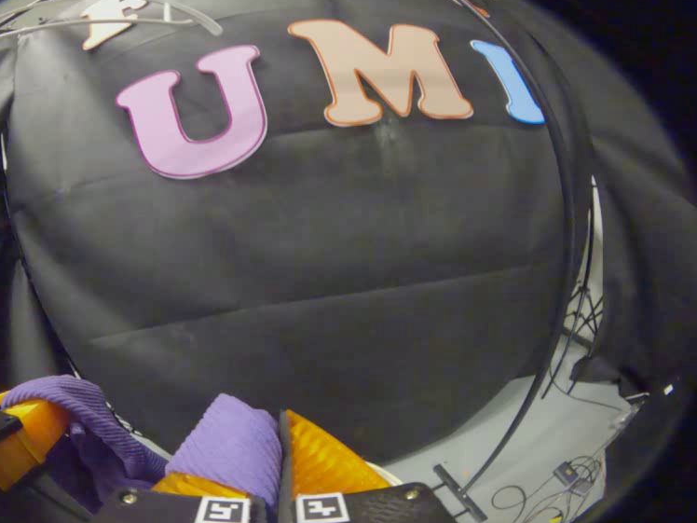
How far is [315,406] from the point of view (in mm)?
596

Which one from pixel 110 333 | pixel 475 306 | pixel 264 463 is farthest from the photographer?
pixel 475 306

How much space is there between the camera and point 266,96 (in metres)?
0.459

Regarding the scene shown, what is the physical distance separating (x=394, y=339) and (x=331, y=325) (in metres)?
0.142

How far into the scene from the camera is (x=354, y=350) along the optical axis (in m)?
0.584

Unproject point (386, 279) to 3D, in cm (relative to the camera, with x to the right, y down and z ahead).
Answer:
(7.3, 3.7, 57.1)

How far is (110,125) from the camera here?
0.405m

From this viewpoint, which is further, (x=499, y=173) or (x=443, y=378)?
(x=443, y=378)

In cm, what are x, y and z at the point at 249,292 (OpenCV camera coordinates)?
(-18.0, 6.3, 52.1)

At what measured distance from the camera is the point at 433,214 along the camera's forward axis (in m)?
0.567

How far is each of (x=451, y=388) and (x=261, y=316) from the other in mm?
525

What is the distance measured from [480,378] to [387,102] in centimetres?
75.3

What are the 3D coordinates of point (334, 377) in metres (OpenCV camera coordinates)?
(-0.021, 0.273, 0.587)

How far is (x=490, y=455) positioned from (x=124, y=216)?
1344 millimetres

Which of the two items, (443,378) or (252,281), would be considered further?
(443,378)

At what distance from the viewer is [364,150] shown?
51.9 cm

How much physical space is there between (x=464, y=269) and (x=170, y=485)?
624 millimetres

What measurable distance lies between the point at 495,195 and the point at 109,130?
809 mm

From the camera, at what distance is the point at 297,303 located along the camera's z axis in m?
0.543

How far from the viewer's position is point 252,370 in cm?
54.2

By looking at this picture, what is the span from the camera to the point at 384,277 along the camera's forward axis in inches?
22.41

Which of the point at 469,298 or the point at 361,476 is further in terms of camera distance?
the point at 469,298

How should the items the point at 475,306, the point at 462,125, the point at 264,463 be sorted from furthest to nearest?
the point at 475,306 > the point at 462,125 > the point at 264,463
